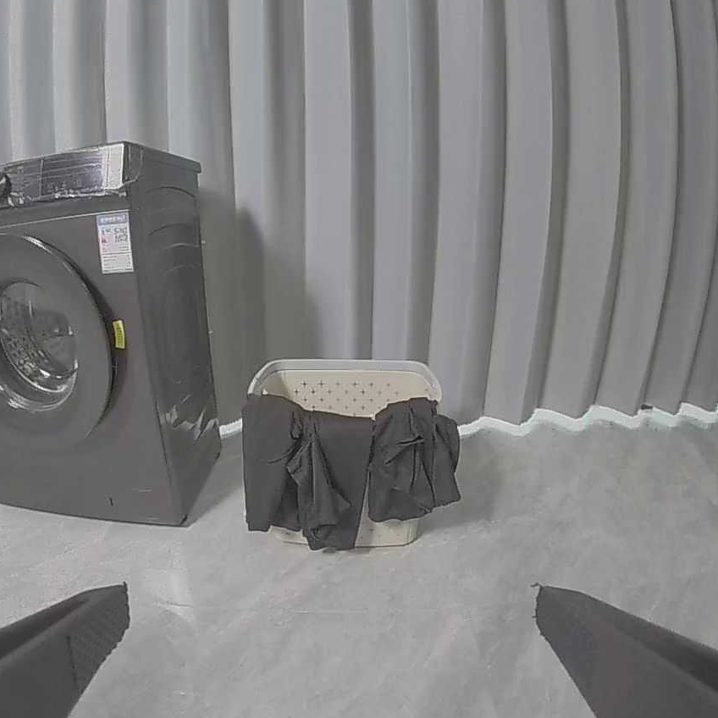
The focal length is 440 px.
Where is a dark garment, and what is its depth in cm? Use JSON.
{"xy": [415, 440], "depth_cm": 75.5}
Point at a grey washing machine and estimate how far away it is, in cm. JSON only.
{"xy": [64, 264], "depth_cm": 73.5}
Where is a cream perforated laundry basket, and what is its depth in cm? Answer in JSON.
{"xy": [324, 386], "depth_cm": 105.5}
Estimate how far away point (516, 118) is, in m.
1.140
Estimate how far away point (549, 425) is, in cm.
143.4
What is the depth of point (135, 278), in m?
0.777
